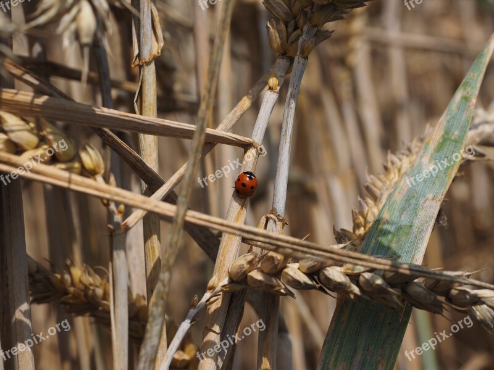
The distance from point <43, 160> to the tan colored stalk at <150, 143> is 4cm.
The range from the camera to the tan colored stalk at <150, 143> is 20cm.
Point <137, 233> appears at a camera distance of 23cm.
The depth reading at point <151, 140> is 20cm.
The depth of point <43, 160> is 17cm.
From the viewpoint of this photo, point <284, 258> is 18cm away.
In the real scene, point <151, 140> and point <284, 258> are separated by 6cm, point to point.
